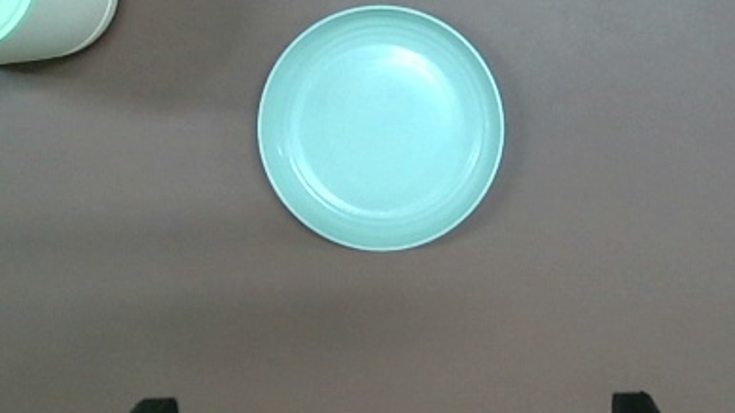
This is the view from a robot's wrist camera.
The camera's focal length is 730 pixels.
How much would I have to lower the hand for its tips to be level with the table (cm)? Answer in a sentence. The fingertips are 46.3 cm off the table.
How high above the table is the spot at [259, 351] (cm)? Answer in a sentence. The spot at [259, 351] is 0.0 cm above the table.
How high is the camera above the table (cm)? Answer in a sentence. The camera is 61.4 cm above the table.
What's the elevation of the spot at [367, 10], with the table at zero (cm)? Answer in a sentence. Relative to the table, the height of the spot at [367, 10] is 2.3 cm.
